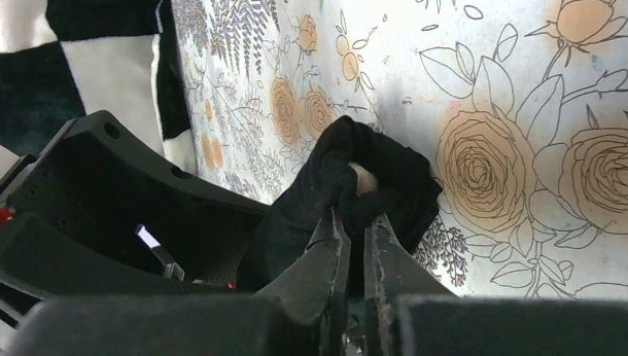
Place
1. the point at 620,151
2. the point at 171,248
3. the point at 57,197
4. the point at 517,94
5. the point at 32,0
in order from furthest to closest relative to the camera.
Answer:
the point at 32,0, the point at 171,248, the point at 57,197, the point at 517,94, the point at 620,151

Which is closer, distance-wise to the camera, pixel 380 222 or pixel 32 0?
pixel 380 222

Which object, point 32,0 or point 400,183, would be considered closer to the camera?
point 400,183

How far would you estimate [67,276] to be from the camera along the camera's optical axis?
138 millimetres

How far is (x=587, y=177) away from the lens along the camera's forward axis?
0.102m

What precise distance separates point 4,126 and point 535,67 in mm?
463

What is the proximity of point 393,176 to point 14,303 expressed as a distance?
116 mm

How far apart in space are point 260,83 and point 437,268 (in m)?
0.169

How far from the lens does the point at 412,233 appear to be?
0.503ft

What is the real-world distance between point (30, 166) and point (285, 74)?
0.409ft

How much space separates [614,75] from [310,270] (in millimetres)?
79

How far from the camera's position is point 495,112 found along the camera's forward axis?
12.2 cm

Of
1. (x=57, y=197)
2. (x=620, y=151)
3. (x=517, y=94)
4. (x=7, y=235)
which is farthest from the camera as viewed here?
(x=57, y=197)

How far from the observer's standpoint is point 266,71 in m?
0.271

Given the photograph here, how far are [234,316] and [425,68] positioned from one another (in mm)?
127

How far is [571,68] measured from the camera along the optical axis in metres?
0.099

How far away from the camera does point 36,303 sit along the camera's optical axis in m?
0.136

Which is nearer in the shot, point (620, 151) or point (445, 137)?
point (620, 151)

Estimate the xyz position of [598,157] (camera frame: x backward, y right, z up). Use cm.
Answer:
(-9.8, 6.7, 0.5)

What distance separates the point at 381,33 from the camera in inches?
6.36

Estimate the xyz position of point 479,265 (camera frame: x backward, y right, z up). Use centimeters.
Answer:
(-14.3, 5.5, -2.9)

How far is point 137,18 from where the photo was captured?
446 mm

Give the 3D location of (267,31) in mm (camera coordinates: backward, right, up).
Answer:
(-254, -26, 83)
